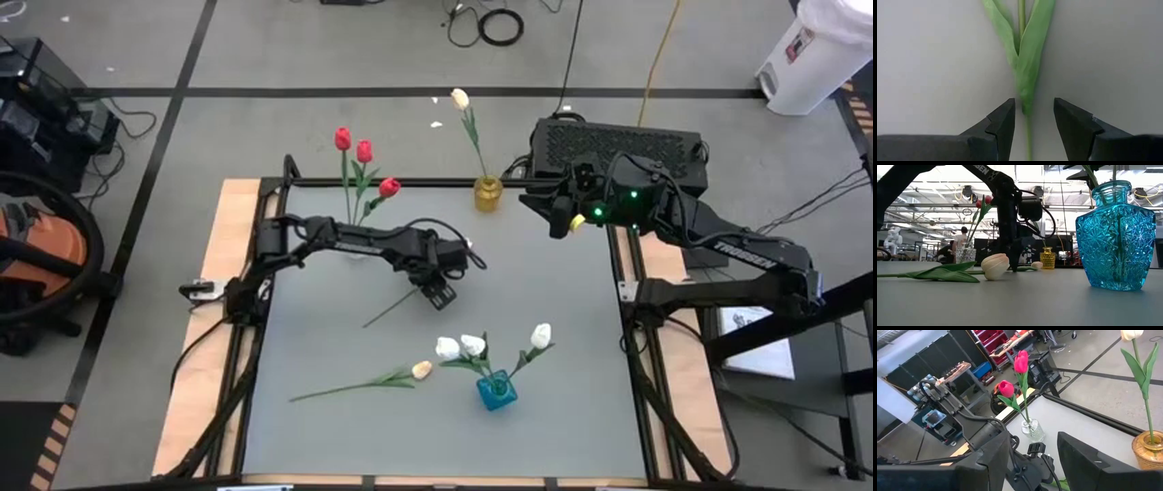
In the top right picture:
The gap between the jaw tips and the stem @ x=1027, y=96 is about 1 centimeter.
